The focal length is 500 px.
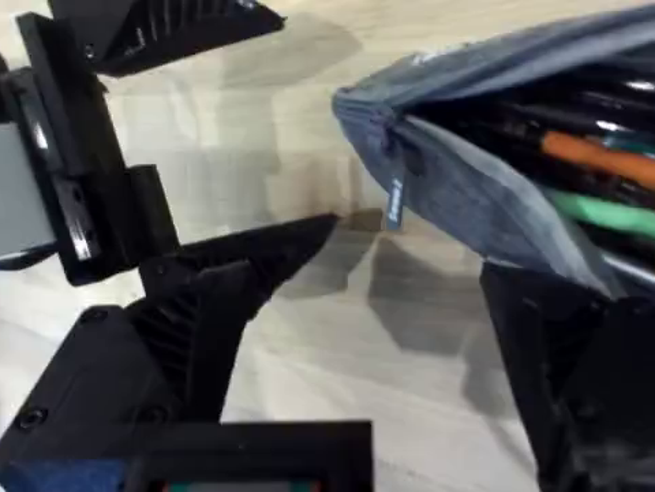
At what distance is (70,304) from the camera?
496mm

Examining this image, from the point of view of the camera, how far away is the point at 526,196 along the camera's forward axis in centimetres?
19.2

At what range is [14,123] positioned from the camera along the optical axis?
0.239 metres

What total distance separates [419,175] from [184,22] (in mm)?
130

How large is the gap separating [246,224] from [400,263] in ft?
0.411

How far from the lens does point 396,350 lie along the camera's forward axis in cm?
29.6

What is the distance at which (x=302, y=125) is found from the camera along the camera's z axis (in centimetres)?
32.8

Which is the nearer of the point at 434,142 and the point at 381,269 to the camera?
the point at 434,142

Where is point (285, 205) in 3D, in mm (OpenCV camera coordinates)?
(-28, -27, 340)

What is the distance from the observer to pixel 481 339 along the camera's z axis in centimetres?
26.5

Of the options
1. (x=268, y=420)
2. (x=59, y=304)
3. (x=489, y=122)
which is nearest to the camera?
(x=489, y=122)

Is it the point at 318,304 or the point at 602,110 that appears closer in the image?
the point at 602,110

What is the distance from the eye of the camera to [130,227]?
258mm

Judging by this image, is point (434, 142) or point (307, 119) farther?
point (307, 119)

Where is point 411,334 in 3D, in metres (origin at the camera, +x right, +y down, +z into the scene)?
(0.049, 0.052, 0.290)

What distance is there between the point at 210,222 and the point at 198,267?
13.8 centimetres

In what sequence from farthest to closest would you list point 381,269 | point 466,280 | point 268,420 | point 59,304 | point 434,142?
point 59,304, point 268,420, point 381,269, point 466,280, point 434,142

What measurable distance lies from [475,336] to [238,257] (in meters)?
0.133

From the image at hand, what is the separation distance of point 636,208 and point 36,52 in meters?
0.263

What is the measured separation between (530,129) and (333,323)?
0.171 metres

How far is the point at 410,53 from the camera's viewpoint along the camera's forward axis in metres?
0.281

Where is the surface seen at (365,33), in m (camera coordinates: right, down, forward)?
(0.023, -0.128, 0.298)

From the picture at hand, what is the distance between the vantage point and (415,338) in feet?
0.946
